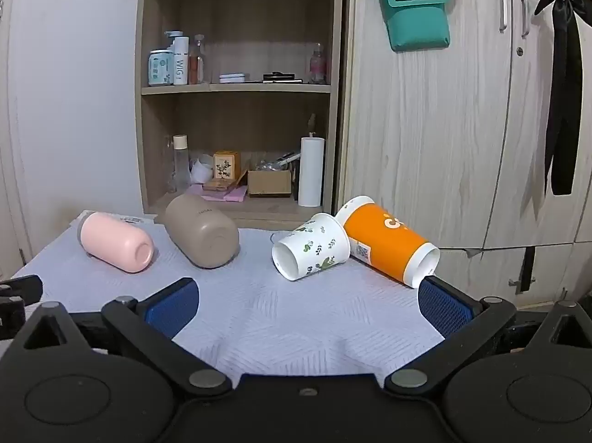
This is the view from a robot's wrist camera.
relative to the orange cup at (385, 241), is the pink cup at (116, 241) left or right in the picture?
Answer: Left.
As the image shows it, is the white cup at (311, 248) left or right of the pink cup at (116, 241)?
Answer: Right.
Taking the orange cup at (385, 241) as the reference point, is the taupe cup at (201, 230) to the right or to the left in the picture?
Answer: Left.
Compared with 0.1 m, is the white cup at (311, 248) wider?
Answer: No.
